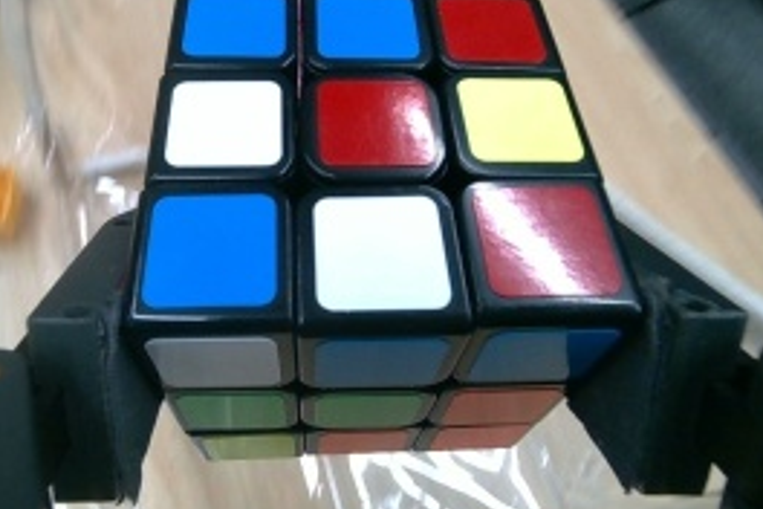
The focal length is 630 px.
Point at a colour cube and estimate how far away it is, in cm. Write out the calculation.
Location: (382, 281)
Opposite edges: (138, 221), (612, 228)
Span in pixels = √((612 − 138)² + (228 − 221)²) = 474 px
Actual span ≈ 5.6 cm
Depth = focal length × actual span / span in pixels = 630 × 5.6 / 474 = 7.4 cm
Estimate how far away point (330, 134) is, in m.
0.08
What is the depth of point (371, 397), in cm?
8.2
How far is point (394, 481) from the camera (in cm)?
27.7
